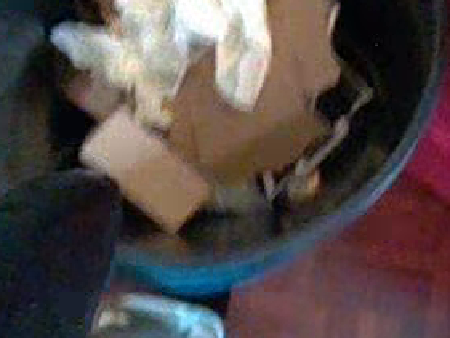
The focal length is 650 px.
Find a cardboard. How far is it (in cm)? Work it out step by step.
Pixel: (152, 178)
Opposite edges: (96, 128), (195, 212)
Size in the image = sqrt((195 - 96)**2 + (212 - 128)**2) = 130 px
Physical size ~ 8.1 cm
Distance from the camera = focal length * physical size / size in the image = 650 * 8.1 / 130 = 40.5 cm
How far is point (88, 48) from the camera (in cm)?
46.3
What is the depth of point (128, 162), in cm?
40.8
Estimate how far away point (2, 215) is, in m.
0.08
